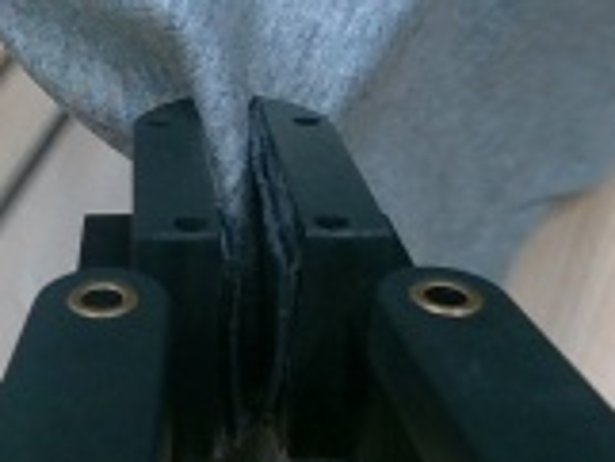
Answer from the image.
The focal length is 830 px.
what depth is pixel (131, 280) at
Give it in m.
0.077 m
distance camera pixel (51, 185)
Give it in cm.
26.0 cm
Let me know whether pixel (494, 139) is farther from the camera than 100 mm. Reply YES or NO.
YES
